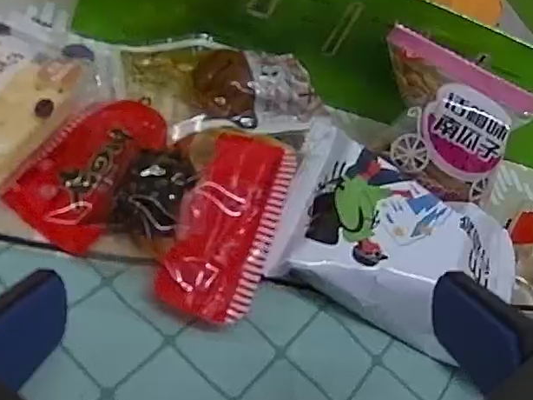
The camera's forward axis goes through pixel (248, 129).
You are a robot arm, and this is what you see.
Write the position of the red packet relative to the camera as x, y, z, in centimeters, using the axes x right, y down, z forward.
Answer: (-1.2, 3.4, 19.8)
